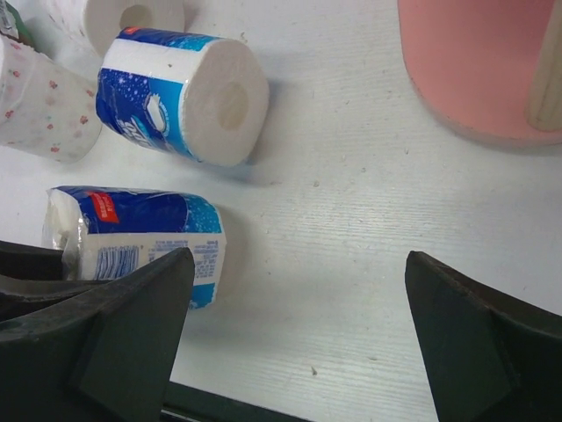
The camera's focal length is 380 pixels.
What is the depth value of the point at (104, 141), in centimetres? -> ~47.0 cm
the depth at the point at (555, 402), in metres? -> ~0.059 m
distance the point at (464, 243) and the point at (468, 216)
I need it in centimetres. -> ~2.1 cm
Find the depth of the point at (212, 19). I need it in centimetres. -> ~42.7 cm
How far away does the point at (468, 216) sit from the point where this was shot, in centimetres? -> ~27.5 cm
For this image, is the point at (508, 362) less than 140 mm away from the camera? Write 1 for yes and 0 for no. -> 1
